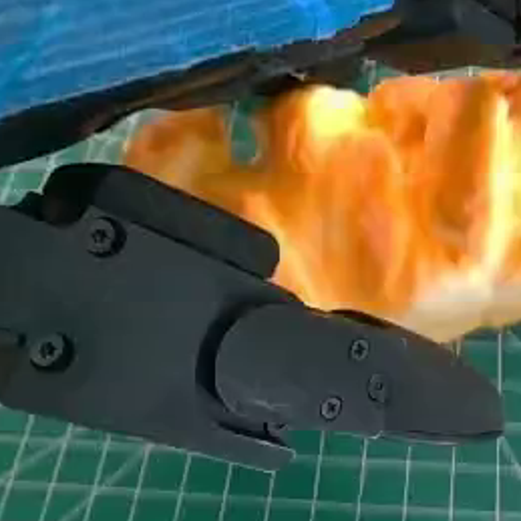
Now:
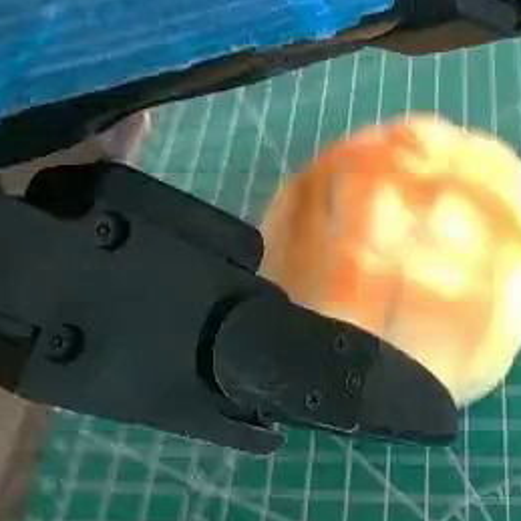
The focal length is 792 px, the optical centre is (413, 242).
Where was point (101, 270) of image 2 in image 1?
on the gripper
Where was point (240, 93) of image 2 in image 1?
out of view
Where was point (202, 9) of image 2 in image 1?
on the gripper
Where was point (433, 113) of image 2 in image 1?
out of view
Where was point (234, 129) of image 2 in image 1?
out of view
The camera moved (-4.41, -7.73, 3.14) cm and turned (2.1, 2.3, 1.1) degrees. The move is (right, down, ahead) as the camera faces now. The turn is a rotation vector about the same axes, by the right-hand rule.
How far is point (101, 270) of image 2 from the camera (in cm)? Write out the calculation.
Match in image 1: it moves with the camera, so can't triangulate
Depth ≈ 8.3 cm
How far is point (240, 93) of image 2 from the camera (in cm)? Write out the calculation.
Match in image 1: out of view, so can't triangulate
Depth ≈ 26.3 cm
